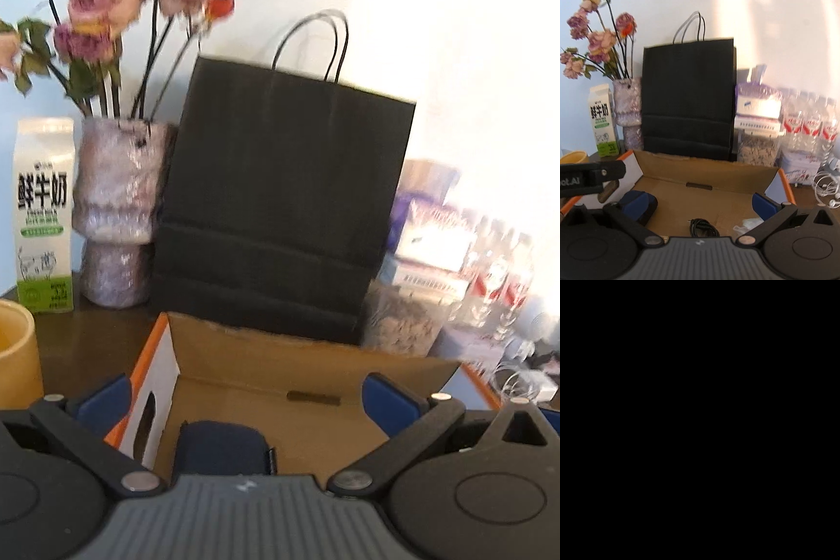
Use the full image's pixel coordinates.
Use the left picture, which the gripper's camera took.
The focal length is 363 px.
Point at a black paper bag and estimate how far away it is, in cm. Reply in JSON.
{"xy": [280, 206], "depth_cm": 39.5}
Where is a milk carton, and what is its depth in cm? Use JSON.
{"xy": [45, 216], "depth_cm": 35.9}
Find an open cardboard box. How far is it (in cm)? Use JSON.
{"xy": [314, 371], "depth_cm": 35.2}
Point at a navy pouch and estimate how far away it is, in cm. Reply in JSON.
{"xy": [222, 448], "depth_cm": 24.7}
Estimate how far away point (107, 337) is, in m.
0.397
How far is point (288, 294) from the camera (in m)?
0.431
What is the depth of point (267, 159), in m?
0.379
